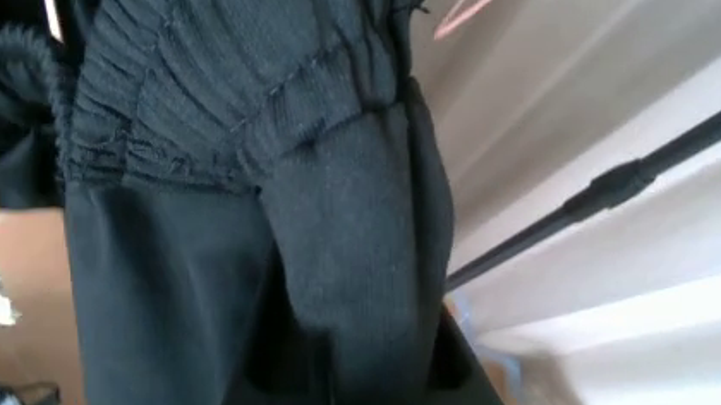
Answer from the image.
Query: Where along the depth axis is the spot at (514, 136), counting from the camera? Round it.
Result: Depth: 0.97 meters.
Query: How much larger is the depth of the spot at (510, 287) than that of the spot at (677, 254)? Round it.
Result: 0.36 meters farther.
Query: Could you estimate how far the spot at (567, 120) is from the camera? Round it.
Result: It's about 0.85 meters away.
